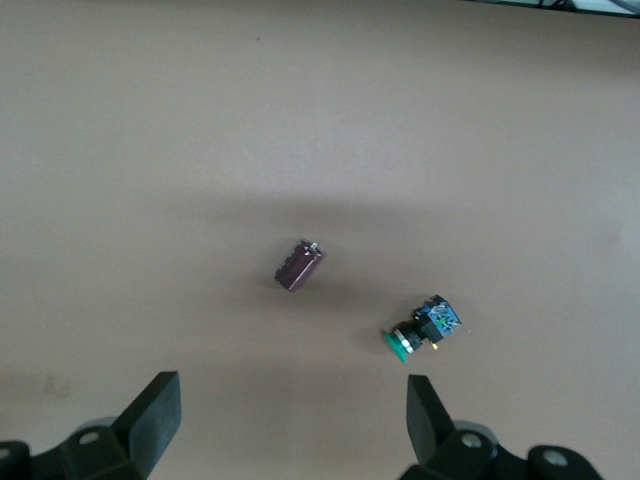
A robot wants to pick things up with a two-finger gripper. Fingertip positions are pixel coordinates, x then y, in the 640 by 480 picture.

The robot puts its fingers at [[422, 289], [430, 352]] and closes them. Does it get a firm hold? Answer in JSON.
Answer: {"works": true}

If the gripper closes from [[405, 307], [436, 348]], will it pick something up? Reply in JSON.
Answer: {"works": true}

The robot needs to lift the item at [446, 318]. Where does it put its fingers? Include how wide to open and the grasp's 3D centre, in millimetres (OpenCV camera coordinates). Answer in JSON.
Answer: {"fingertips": [[410, 291], [430, 360]], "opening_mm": 85, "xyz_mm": [110, 95, 434]}

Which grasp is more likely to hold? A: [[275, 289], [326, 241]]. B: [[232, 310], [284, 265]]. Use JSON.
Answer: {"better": "A", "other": "finger_hits_object"}

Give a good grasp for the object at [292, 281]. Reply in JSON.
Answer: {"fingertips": [[281, 249], [320, 279]]}

